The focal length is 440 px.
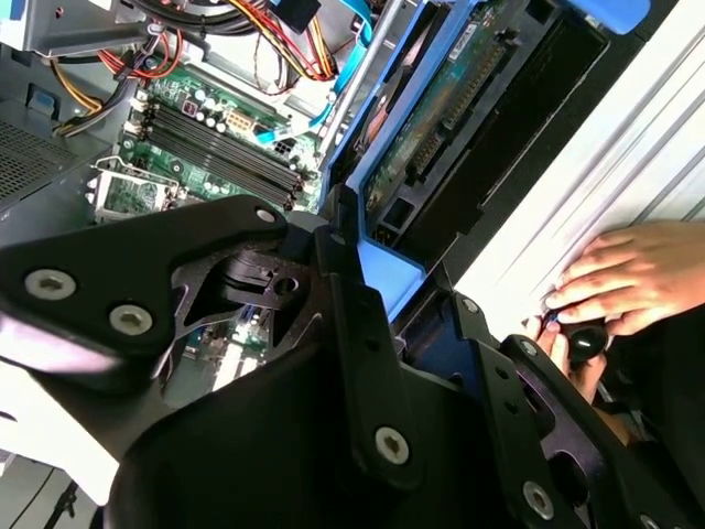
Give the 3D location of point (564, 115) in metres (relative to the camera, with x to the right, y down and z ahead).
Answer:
(0.102, -0.070, 0.206)

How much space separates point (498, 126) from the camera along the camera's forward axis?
11.6 cm

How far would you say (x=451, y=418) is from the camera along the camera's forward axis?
0.277 feet

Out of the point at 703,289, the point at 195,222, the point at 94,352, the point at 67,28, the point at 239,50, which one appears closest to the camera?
the point at 94,352

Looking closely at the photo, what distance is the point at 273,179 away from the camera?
15.03 inches

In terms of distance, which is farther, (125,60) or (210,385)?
(210,385)

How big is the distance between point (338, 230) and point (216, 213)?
0.035m

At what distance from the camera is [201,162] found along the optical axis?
0.375 meters

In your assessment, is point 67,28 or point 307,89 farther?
point 307,89

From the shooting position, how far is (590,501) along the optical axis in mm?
88

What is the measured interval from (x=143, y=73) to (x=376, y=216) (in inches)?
10.70

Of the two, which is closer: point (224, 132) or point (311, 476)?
point (311, 476)

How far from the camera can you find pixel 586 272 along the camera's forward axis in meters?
0.425

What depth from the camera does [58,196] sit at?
1.074 feet

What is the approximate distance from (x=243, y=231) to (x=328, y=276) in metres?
0.022

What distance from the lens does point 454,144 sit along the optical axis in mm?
122

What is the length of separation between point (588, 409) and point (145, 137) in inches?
14.74

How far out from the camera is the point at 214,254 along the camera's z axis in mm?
90

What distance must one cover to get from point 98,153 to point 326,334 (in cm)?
36.6

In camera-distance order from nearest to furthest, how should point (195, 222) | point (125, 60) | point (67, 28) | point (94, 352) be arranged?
1. point (94, 352)
2. point (195, 222)
3. point (67, 28)
4. point (125, 60)

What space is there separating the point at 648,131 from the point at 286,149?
31.6 centimetres

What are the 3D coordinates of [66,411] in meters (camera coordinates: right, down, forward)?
(-0.040, 0.021, 0.061)

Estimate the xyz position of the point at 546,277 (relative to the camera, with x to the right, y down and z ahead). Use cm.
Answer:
(20.6, 1.6, 45.6)
